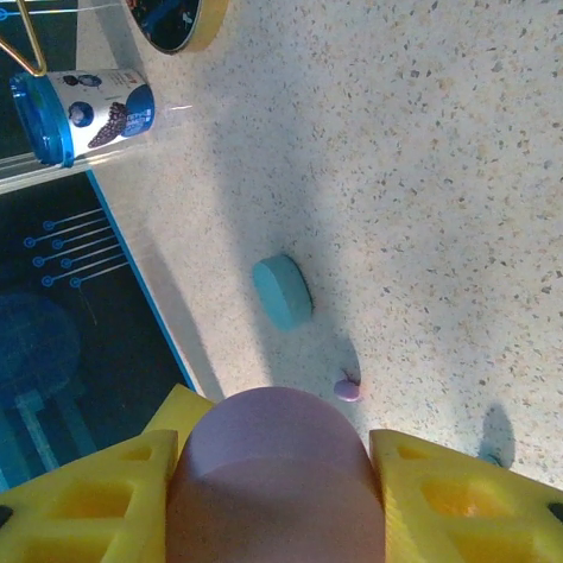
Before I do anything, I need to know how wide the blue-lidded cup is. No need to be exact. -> 7 cm
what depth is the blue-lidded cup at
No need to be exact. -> 41 cm
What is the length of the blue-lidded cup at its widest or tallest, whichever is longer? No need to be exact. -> 13 cm
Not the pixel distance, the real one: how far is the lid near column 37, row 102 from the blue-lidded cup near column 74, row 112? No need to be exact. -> 4 cm
